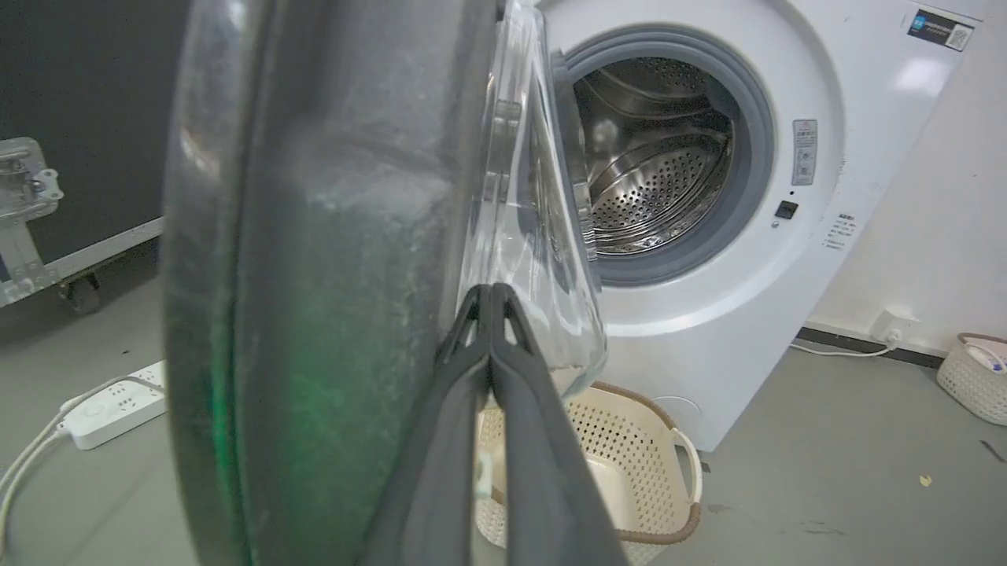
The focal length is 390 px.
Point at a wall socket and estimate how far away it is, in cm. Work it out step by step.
Pixel: (893, 321)
Edges: (874, 322), (914, 334)
Size in pixels = √((914 - 874)² + (334 - 322)²) = 42 px
Actual size ≈ 11.3 cm
Distance = focal length · actual size / size in pixels = 390 · 11.3 / 42 = 104.9 cm
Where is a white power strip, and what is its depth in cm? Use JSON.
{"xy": [123, 406], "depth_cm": 59.5}
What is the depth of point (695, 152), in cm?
81.4
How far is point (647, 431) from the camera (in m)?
0.62
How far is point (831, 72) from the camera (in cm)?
40.9
